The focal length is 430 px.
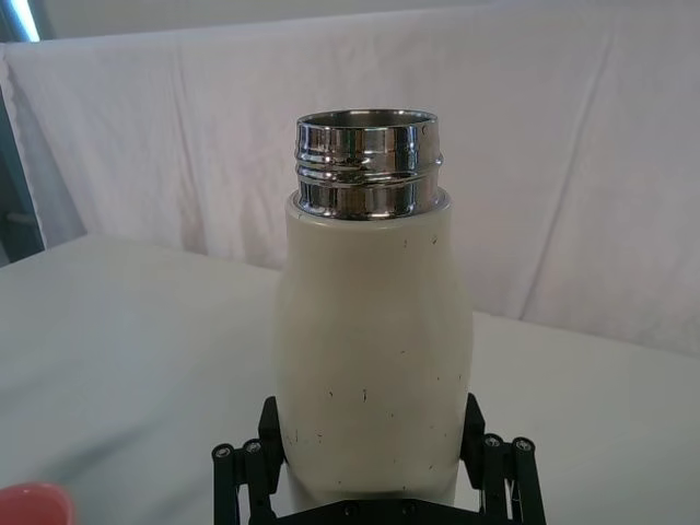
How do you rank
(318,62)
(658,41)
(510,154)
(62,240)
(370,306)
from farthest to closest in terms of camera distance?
(62,240) > (318,62) > (510,154) > (658,41) > (370,306)

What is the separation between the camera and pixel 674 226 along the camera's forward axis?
16.55 inches

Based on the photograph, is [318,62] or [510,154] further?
[318,62]

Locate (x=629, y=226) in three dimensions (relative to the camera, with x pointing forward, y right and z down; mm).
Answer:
(436, 281, -43)

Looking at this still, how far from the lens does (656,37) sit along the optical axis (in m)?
0.37

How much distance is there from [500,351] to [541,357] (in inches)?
1.52

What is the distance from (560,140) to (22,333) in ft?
2.04

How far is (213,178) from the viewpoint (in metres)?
0.67

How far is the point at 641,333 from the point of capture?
0.47 metres

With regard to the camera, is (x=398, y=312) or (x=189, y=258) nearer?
(x=398, y=312)

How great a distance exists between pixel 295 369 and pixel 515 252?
0.42 meters

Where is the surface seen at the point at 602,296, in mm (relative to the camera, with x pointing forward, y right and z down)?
(475, 276, 31)

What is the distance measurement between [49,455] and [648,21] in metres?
0.61

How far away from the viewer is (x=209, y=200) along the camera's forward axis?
0.69 m

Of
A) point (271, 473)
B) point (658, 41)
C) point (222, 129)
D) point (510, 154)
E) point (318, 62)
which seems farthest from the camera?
point (222, 129)

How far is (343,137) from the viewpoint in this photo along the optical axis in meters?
0.11

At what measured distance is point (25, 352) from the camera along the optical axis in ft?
1.48

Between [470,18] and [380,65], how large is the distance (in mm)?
107

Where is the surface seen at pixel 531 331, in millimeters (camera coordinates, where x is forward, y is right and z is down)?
(454, 187, 66)

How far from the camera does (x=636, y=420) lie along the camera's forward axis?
0.34 metres

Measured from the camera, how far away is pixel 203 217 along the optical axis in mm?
713

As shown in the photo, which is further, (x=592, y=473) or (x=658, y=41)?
(x=658, y=41)

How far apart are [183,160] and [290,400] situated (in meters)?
0.63
